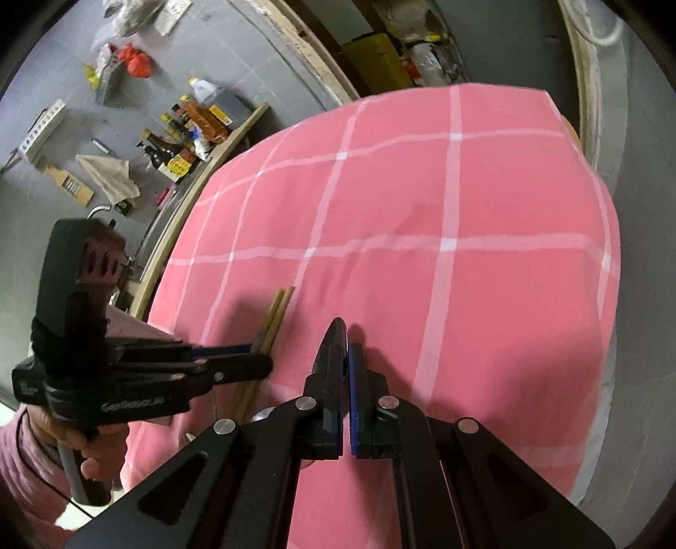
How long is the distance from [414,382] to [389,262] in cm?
6.9

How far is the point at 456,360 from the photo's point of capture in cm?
10.4

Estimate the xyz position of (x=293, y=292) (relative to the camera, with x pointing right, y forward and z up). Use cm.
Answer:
(-3.2, 17.9, -0.5)

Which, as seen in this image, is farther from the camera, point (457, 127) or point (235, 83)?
point (235, 83)

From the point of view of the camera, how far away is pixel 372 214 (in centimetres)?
16.9

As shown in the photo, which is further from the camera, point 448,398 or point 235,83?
point 235,83

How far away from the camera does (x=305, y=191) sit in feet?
0.725

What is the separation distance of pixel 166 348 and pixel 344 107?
1.005 feet

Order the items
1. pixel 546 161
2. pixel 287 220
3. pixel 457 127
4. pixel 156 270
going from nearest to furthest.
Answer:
pixel 546 161 → pixel 457 127 → pixel 287 220 → pixel 156 270

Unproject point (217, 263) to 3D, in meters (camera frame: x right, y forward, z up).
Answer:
(-0.130, 0.258, 0.024)

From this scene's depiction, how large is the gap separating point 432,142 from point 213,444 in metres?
0.216

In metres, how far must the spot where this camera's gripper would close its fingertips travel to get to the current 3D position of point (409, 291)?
0.049

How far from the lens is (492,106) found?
0.501 ft

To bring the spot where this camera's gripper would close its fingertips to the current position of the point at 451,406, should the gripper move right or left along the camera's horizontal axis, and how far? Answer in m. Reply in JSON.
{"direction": "right", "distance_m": 0.047}

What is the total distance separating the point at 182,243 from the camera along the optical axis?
13.61 inches

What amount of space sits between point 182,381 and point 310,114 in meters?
0.818

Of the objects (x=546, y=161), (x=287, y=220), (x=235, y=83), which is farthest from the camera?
(x=235, y=83)

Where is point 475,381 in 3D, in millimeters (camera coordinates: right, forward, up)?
(58, 95, -41)

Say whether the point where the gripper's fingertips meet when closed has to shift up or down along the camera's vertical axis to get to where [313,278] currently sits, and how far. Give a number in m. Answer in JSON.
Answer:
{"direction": "up", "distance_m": 0.041}

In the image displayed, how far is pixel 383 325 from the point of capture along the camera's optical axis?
0.433 feet

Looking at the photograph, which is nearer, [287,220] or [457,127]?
[457,127]

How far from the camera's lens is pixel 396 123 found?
0.650 ft

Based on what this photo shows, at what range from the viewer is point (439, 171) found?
0.153m

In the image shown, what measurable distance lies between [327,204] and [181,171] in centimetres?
84.4

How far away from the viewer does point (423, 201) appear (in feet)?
0.493

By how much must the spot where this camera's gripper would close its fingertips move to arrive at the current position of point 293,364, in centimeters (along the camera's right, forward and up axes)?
(-2.9, 2.2, -1.2)

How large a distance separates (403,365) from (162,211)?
103.8 cm
